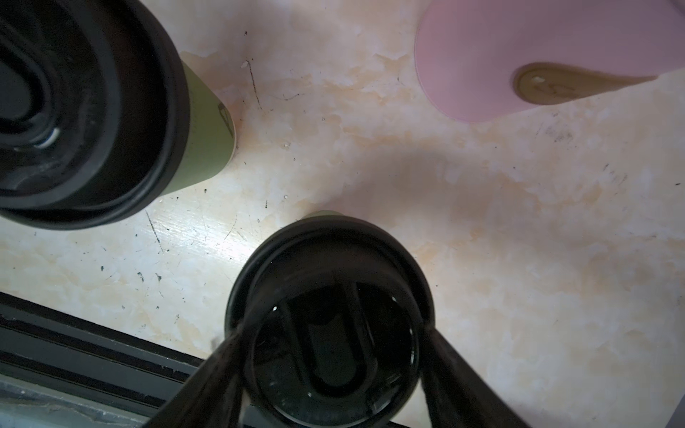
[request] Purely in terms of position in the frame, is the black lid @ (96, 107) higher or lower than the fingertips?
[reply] higher
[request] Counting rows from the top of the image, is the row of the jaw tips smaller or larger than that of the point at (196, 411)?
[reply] smaller
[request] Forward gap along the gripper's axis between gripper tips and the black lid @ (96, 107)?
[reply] 0.017 m
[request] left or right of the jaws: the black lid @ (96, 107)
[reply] left
